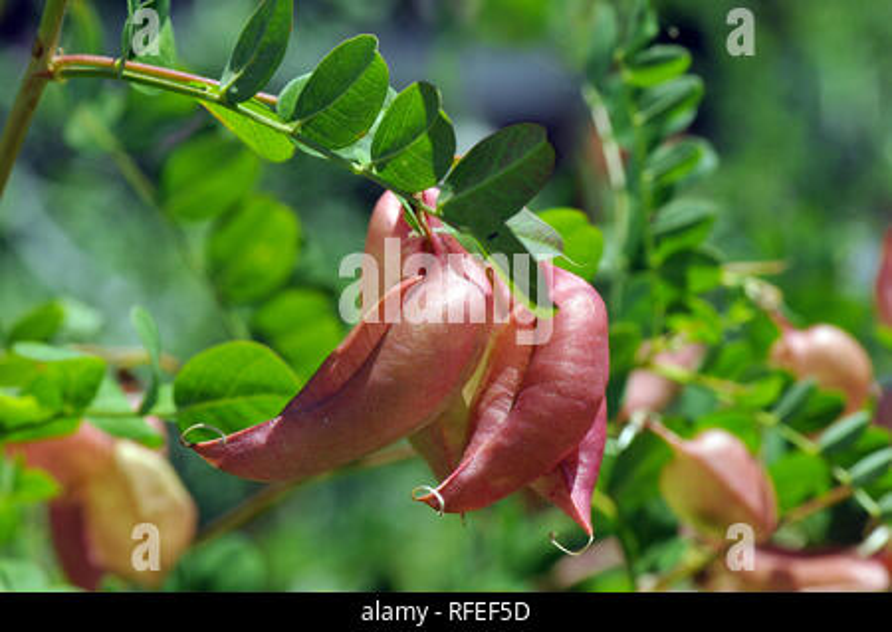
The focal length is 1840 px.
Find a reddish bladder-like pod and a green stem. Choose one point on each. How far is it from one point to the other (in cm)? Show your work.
Reddish bladder-like pod: pixel (367, 385), depth ≈ 27.0 cm
Green stem: pixel (207, 96), depth ≈ 28.3 cm
Difference in the image plane ≈ 5.1 cm
Depth difference = 28.3 - 27.0 = 1.3 cm
Straight-line distance = √(difference in the image plane² + depth difference²) = √(5.1² + 1.3²) = 5.3 cm
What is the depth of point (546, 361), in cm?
27.5
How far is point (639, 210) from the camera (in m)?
0.38
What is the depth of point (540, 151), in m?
0.27
